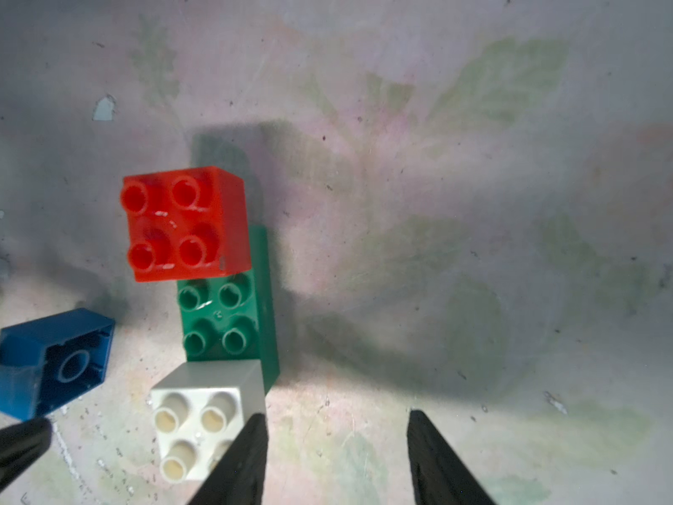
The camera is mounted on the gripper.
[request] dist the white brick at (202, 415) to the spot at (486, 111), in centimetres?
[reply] 14.1 cm
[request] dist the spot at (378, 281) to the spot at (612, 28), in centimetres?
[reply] 12.2 cm
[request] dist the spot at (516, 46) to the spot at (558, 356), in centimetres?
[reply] 11.4 cm
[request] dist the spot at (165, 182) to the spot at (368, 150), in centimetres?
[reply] 7.5 cm
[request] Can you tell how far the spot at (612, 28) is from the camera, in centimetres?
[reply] 10.9 cm
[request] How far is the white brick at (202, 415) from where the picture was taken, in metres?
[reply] 0.083 m
